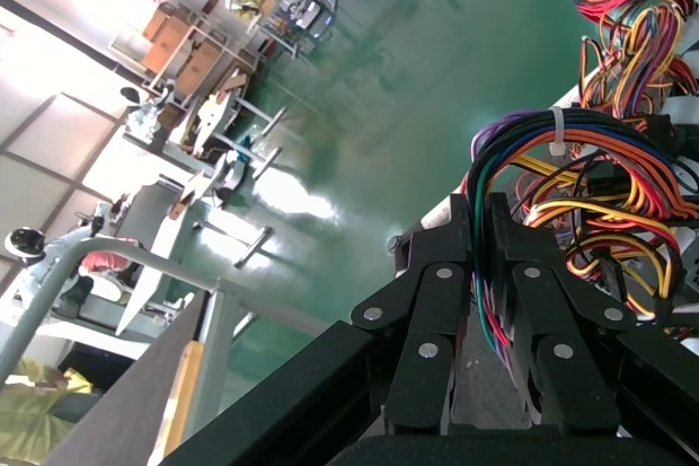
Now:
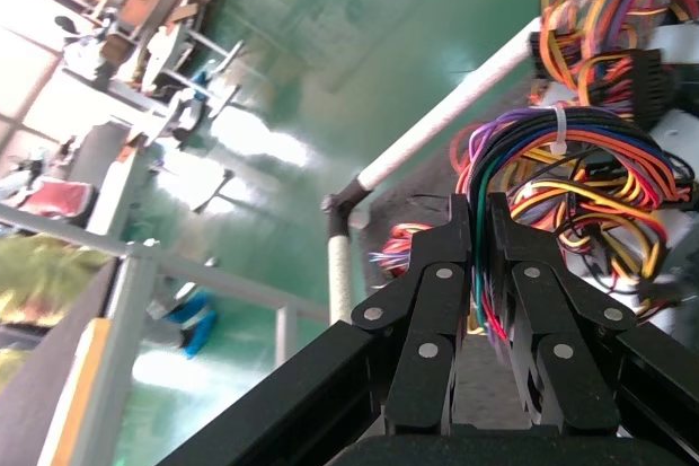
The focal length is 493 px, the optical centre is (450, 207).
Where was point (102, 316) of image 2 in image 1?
[196, 340]
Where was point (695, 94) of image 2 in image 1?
[698, 146]
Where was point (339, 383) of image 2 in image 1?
on the gripper
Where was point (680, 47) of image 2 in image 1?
[684, 113]
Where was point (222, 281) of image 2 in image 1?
[287, 317]
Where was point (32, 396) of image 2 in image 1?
[126, 414]
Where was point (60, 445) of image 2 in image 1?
[166, 447]
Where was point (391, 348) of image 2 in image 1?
on the gripper
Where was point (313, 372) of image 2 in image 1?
on the gripper
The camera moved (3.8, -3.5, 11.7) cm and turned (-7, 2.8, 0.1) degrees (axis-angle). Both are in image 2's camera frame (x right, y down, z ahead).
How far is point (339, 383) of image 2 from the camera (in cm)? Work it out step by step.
Match in image 1: it moves with the camera, so can't triangulate
Depth by eye ≈ 9.3 cm
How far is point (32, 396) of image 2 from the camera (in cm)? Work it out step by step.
Match in image 1: (126, 414)
Lens distortion: small
With the camera's turn undone = (126, 414) rotated by (7, -2.8, -0.1) degrees = (106, 352)
Shift in x = 106 - 32 = 74 px
Pixels from centre = 106 - 450 = -344 px
Depth = (focal length * move right - pixels from centre * move ahead) / shift = (493 * 3.8 - (-344) * 11.7) / 74 = (1873.4 - (-4024.8)) / 74 = 5898.2 / 74 = 79.7 cm
